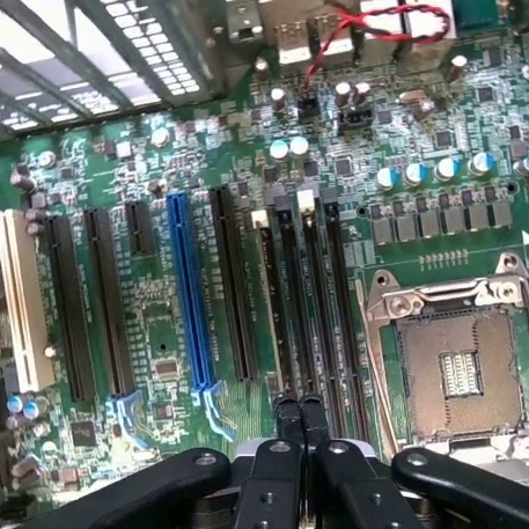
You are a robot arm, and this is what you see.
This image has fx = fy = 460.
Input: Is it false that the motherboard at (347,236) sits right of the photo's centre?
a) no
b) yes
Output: a
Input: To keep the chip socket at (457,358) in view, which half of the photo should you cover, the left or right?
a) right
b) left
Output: b
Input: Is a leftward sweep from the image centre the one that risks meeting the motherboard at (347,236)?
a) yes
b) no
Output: b
